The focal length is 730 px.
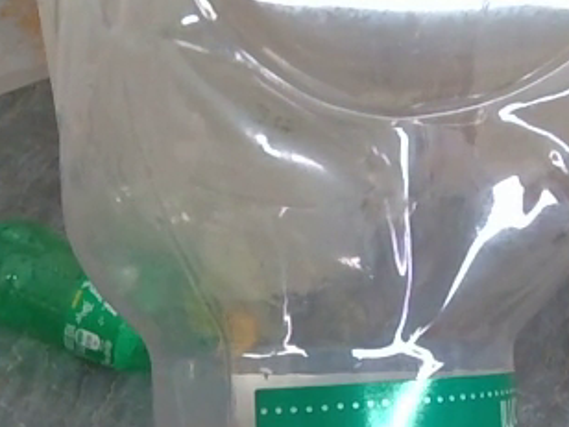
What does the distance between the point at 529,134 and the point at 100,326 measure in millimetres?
345

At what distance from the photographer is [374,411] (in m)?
0.060

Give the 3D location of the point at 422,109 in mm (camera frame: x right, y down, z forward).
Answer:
(12, -9, 66)

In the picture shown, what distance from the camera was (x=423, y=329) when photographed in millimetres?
66

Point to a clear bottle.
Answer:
[350,202]

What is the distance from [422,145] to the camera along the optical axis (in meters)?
0.066

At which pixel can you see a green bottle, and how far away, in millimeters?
(54,304), 390 millimeters

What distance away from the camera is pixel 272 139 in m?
0.061

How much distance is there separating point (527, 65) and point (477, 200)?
1.4 centimetres

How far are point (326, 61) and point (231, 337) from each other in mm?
25

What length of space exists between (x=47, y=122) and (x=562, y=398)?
42.4 centimetres

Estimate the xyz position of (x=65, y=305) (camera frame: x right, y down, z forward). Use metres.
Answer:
(-0.115, 0.049, 0.389)

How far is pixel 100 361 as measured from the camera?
1.316 feet

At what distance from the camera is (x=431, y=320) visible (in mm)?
67

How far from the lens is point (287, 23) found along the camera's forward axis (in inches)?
2.44

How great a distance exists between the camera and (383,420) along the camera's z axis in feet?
0.196

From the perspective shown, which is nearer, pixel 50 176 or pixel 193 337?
pixel 193 337

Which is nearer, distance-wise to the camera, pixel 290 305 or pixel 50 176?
pixel 290 305
